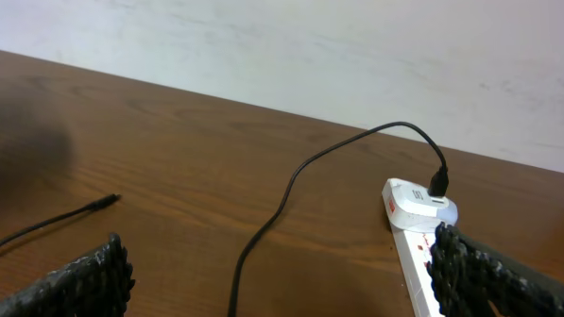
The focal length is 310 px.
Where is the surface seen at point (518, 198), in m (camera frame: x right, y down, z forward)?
(0.374, 0.063, 0.493)

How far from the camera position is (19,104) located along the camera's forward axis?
472 mm

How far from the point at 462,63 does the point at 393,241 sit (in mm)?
369

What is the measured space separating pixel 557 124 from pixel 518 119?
67 mm

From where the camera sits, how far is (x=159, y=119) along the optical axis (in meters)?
0.507

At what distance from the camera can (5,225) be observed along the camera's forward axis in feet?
0.923

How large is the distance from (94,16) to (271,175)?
48.0cm

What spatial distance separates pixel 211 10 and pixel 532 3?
522mm

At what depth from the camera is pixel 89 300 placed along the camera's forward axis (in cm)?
7.6

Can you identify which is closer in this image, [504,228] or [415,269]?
[415,269]

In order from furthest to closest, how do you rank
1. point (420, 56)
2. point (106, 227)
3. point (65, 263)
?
point (420, 56) > point (106, 227) > point (65, 263)

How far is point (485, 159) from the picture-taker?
1.959 feet

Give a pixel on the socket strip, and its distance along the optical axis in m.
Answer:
(418, 231), 0.338 m

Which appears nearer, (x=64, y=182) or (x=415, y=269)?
(x=415, y=269)

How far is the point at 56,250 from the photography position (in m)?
0.269

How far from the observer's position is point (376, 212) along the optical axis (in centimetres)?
39.6

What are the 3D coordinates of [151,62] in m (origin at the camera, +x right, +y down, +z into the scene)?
(-0.262, -0.192, 0.602)

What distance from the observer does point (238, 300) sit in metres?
0.261
